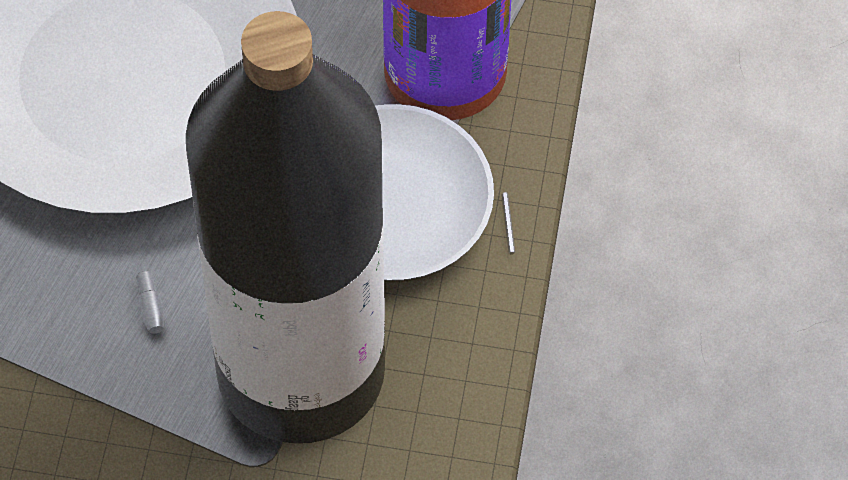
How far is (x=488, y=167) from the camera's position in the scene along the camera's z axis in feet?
4.86

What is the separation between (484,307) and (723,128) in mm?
894

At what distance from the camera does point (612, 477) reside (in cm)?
216.8

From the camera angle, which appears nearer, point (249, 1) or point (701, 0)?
point (249, 1)

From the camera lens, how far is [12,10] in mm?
1540

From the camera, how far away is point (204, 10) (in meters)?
1.55

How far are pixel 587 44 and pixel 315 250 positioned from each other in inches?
13.79

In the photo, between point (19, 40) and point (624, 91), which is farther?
point (624, 91)

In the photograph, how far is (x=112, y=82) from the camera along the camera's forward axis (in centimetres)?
152.5

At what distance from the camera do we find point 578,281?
2251 mm

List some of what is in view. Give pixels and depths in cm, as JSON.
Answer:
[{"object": "bottle", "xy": [290, 235], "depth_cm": 123.2}]

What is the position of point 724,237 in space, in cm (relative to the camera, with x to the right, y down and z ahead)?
(24.6, -0.2, 227.2)

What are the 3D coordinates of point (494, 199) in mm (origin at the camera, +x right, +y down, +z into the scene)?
(38, -22, 1498)

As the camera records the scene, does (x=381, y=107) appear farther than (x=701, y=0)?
No

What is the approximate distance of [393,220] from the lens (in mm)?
1484

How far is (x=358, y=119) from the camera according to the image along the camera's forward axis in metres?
1.23

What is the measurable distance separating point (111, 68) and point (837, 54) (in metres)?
0.98

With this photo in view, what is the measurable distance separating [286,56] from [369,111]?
79 millimetres
